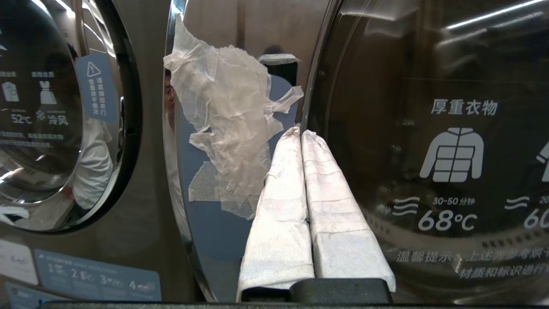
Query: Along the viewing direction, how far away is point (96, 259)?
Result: 513mm
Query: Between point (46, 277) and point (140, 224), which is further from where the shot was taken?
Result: point (46, 277)
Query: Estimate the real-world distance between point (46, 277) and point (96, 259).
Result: 136mm
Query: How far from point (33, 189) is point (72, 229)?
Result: 103mm
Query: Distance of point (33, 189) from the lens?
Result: 508mm
